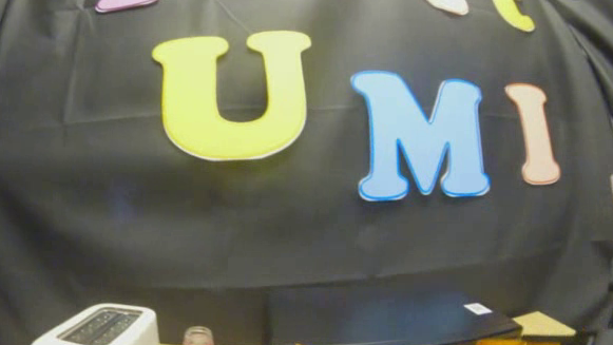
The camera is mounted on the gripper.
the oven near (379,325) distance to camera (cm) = 40.7
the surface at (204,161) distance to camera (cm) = 68.1
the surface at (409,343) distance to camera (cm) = 34.8
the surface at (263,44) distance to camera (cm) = 74.0
